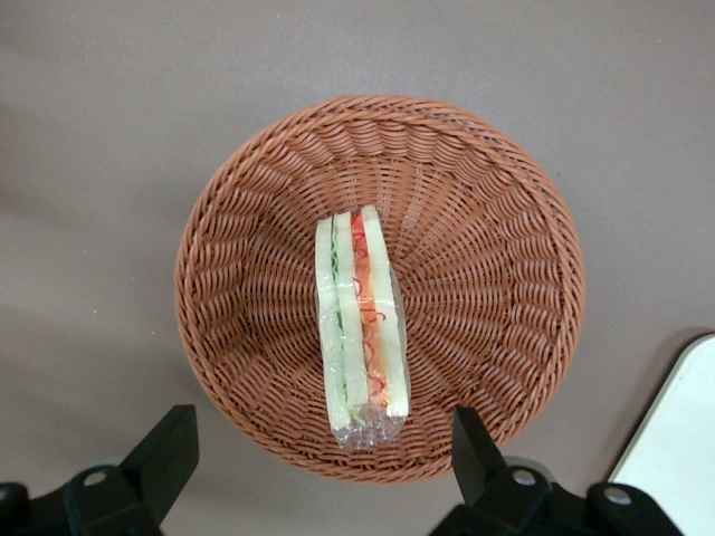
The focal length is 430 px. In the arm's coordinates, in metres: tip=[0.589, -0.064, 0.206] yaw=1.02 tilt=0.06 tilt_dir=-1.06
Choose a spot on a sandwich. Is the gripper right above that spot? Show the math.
Sandwich: pixel (358, 324)
Going straight down, the gripper lands at: (345, 320)
Offset right in the picture: about 0.007 m
Offset up in the picture: about -0.002 m
Picture right, in the arm's axes = (cos(yaw), sin(yaw)) = (cos(1.02), sin(1.02)) = (0.523, 0.852)
Picture up, in the arm's axes = (-sin(yaw), cos(yaw)) = (-0.852, 0.523)
Move = offset right * picture right + offset up * picture up = 0.007 * (0.523, 0.852) + (-0.002) * (-0.852, 0.523) = (0.005, 0.005) m
New position = tip + move = (0.589, -0.064) + (0.005, 0.005) = (0.594, -0.059) m
Distance to move = sqrt(0.005^2 + 0.005^2) = 0.007 m
Lined up (within 0.02 m)? 0.007 < 0.02, so yes
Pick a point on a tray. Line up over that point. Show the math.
Tray: pixel (682, 448)
Going straight down, the gripper lands at: (345, 320)
Offset right in the picture: about 0.297 m
Offset up in the picture: about -0.159 m
Picture right, in the arm's axes = (cos(yaw), sin(yaw)) = (cos(1.02), sin(1.02)) = (0.523, 0.852)
Picture up, in the arm's axes = (-sin(yaw), cos(yaw)) = (-0.852, 0.523)
Move = offset right * picture right + offset up * picture up = 0.297 * (0.523, 0.852) + (-0.159) * (-0.852, 0.523) = (0.291, 0.170) m
New position = tip + move = (0.589, -0.064) + (0.291, 0.170) = (0.880, 0.106) m
Distance to move = sqrt(0.291^2 + 0.170^2) = 0.337 m
Lined up already (within 0.02 m)? 0.337 >= 0.02, so no
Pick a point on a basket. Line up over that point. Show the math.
Basket: pixel (491, 223)
Going straight down, the gripper lands at: (345, 320)
Offset right in the picture: about 0.109 m
Offset up in the picture: about 0.049 m
Picture right, in the arm's axes = (cos(yaw), sin(yaw)) = (cos(1.02), sin(1.02)) = (0.523, 0.852)
Picture up, in the arm's axes = (-sin(yaw), cos(yaw)) = (-0.852, 0.523)
Move = offset right * picture right + offset up * picture up = 0.109 * (0.523, 0.852) + 0.049 * (-0.852, 0.523) = (0.015, 0.118) m
New position = tip + move = (0.589, -0.064) + (0.015, 0.118) = (0.604, 0.054) m
Distance to move = sqrt(0.015^2 + 0.118^2) = 0.119 m
Lined up already (within 0.02 m)? 0.119 >= 0.02, so no
